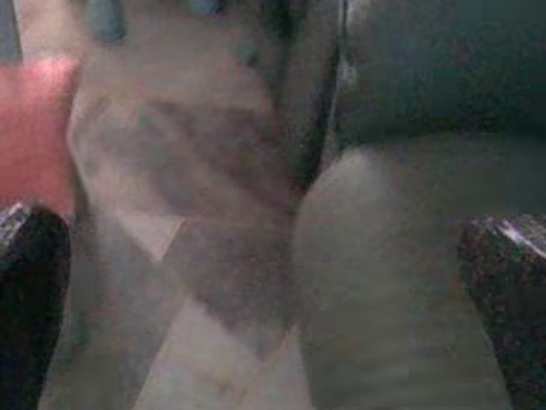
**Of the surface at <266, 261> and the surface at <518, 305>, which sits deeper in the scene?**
the surface at <266, 261>

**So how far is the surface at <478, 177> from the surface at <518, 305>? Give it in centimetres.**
around 47.0 centimeters

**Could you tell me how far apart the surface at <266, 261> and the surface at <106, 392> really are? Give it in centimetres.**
around 33.3 centimeters

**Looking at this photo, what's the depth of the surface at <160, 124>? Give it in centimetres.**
around 124.0 centimeters

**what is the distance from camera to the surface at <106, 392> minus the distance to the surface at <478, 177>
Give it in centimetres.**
around 33.3 centimeters

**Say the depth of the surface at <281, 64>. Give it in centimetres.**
around 108.6 centimeters

